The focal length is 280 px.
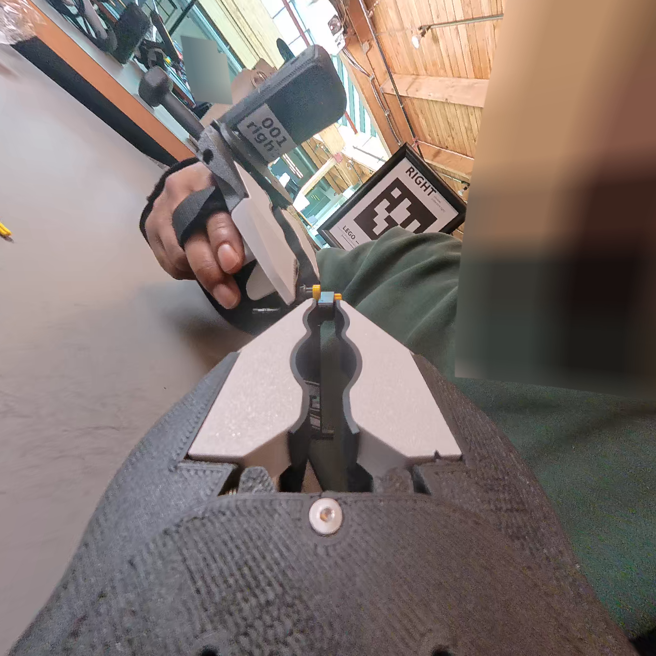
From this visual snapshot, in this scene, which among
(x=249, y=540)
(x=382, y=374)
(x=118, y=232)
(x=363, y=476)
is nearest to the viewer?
(x=249, y=540)

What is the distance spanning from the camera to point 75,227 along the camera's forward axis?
0.764 feet

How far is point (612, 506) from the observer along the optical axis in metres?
0.169

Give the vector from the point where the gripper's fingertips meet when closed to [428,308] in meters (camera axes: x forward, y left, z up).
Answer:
(0.159, -0.114, 0.007)

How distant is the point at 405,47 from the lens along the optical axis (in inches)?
148.78

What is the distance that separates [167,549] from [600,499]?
246mm

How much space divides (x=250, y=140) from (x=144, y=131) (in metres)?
0.444

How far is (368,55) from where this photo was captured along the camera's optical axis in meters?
4.177

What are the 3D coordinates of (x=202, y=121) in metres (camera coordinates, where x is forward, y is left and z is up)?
(0.620, 0.282, 0.465)

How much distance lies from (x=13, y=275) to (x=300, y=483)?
23.4cm

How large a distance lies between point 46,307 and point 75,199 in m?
0.159

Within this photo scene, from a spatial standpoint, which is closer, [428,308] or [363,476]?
[363,476]

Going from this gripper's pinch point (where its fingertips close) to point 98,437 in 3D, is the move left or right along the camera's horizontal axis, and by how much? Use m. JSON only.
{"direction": "left", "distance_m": 0.116}

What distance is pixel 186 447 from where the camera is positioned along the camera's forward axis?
0.065 m

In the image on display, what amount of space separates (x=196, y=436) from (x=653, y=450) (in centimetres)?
26.6

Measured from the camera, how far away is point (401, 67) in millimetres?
4115

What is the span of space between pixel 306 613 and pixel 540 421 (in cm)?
23.4

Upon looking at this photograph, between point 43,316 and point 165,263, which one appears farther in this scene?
point 165,263

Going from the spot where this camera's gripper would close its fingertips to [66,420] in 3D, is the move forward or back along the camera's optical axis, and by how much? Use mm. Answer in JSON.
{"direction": "back", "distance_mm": 18}

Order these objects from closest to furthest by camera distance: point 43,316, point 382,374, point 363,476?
point 382,374, point 43,316, point 363,476

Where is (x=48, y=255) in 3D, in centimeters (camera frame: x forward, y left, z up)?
(19.3, 19.6, 5.1)

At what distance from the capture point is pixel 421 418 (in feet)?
0.241

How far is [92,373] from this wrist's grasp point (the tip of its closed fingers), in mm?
142

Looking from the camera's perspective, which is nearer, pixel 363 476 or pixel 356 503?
pixel 356 503

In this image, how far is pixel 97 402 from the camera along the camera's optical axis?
15.0 centimetres

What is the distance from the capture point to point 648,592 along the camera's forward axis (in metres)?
0.148

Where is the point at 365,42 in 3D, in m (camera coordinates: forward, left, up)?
(4.047, -0.545, 4.197)
